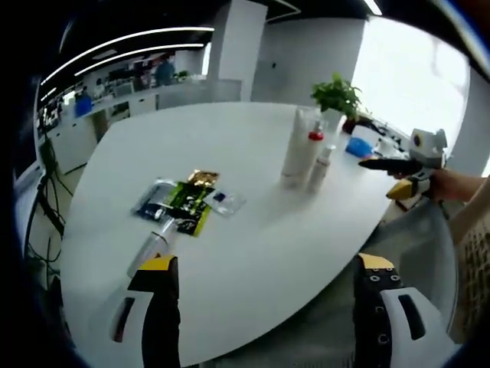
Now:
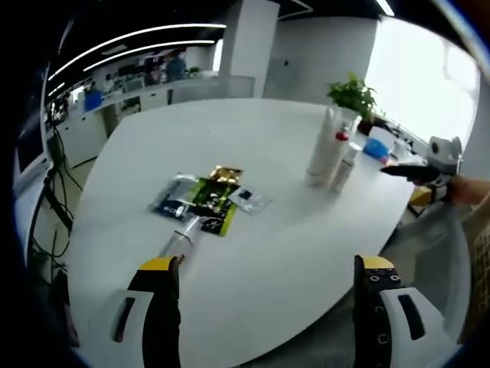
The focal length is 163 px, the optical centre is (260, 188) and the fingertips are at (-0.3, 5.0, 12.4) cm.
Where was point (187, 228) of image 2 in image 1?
[163, 229]
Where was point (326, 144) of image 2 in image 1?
[299, 144]
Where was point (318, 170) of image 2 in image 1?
[294, 171]
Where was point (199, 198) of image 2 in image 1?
[176, 201]
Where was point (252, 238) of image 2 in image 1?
[224, 238]
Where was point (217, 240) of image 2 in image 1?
[191, 240]
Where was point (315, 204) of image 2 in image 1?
[290, 204]
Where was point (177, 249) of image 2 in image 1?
[153, 249]
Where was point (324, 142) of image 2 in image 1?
[297, 143]
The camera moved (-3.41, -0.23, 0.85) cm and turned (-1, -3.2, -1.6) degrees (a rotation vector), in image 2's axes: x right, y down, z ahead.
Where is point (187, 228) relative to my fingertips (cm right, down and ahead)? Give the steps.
Same point in image 1: (163, 229)
Lens distortion: too large to triangulate
Estimated depth ≈ 21.0 cm
Right of the camera ≈ -10.5 cm
Down from the camera ≈ 5.6 cm
From the fingertips = (right, down, depth) - fingertips = (-10.5, 5.6, 21.0) - (-0.3, 5.0, 12.4) = (-10.2, 0.6, 8.6) cm
Between the fingers? no
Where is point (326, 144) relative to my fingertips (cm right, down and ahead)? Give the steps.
Same point in image 1: (299, 144)
Lens distortion: too large to triangulate
Estimated depth ≈ 29.5 cm
Right of the camera ≈ 13.0 cm
Down from the camera ≈ -8.7 cm
From the fingertips = (right, down, depth) - fingertips = (13.0, -8.7, 29.5) - (-0.3, 5.0, 12.4) = (13.3, -13.7, 17.1) cm
Between the fingers? no
